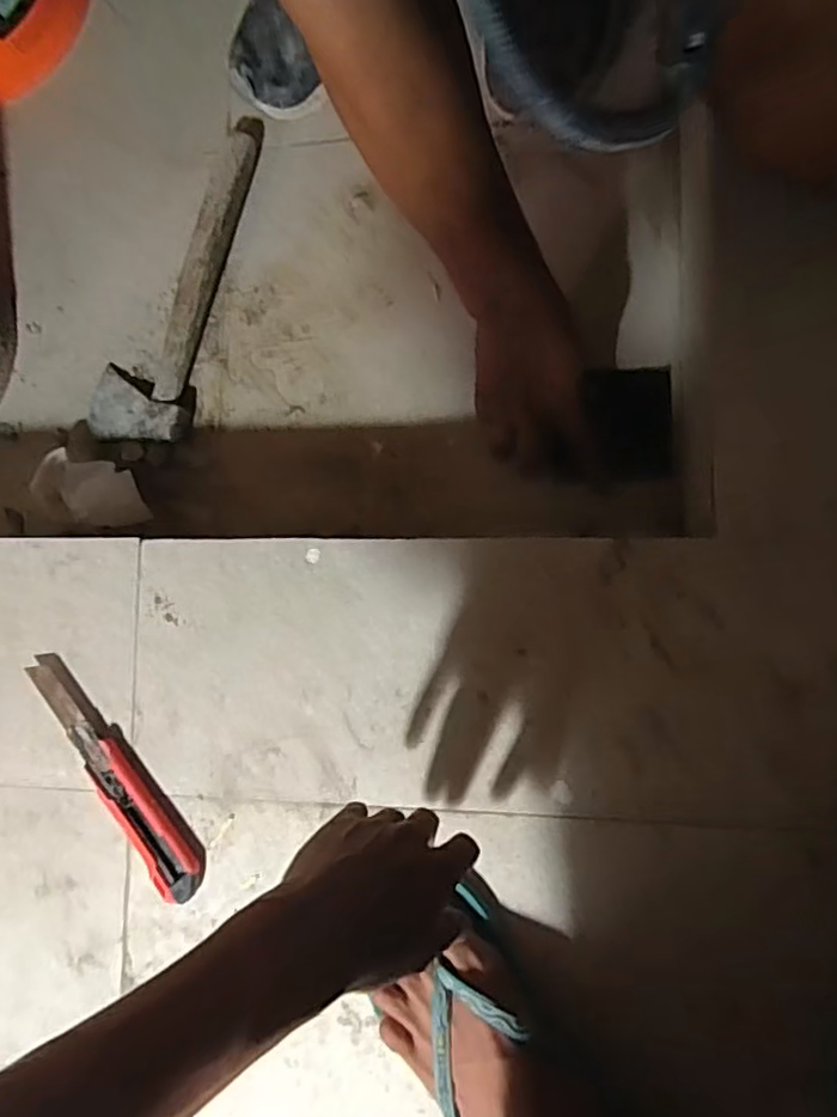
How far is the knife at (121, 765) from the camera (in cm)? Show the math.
Edges: (45, 653), (195, 895)
Physical size across the view: about 21.5 cm
Apparent size = sqrt((195 - 45)^2 + (895 - 653)^2) = 285 px
Focal length: about 700 px
Distance = focal length * physical size / apparent size = 700 * 21.5 / 285 = 52.8 cm
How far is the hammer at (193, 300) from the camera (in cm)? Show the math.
Edges: (246, 116), (162, 443)
Physical size across the view: about 32.8 cm
Apparent size = sqrt((246 - 162)^2 + (443 - 116)^2) = 338 px
Distance = focal length * physical size / apparent size = 700 * 32.8 / 338 = 67.9 cm
